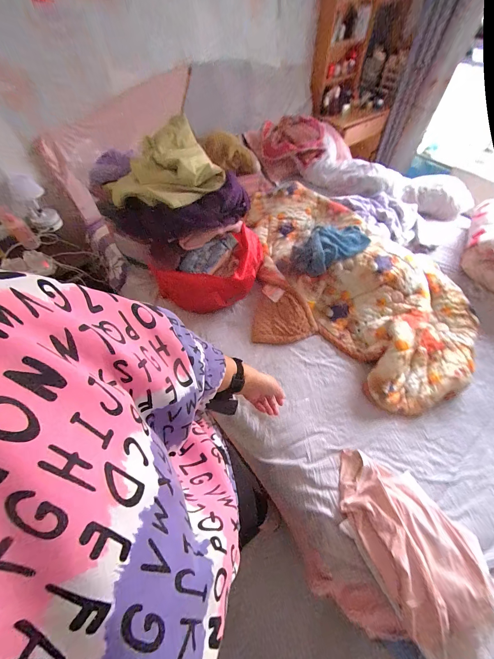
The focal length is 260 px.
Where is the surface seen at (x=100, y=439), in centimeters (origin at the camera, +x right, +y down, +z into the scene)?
(-9.2, 6.9, 16.4)

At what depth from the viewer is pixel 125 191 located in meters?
0.90

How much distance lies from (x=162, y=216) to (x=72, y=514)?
3.220 ft

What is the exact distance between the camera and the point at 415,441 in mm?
857

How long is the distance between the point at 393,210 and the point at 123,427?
1.72 meters

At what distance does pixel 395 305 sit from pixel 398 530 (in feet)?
2.43

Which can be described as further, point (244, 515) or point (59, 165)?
point (59, 165)

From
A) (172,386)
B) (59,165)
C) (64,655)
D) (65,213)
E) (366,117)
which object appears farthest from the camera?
(366,117)

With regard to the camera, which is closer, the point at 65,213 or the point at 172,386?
the point at 172,386

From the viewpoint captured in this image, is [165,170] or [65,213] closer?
[165,170]

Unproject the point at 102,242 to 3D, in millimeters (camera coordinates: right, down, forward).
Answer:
(-775, -463, 1405)

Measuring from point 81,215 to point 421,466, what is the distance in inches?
79.12

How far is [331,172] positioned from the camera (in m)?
1.67

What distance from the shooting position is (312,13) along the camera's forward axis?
1608 mm

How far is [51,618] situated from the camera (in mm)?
122

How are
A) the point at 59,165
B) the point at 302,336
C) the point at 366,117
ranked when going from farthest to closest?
the point at 366,117 → the point at 59,165 → the point at 302,336

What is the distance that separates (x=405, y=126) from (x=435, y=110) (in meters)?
0.19

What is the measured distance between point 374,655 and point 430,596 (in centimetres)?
79.2

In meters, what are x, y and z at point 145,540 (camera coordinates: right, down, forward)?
(-0.061, 0.127, 0.158)

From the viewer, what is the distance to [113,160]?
95.9cm

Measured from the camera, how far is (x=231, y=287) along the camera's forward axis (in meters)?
1.09

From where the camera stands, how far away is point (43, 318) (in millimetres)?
162

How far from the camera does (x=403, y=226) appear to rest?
1371 mm
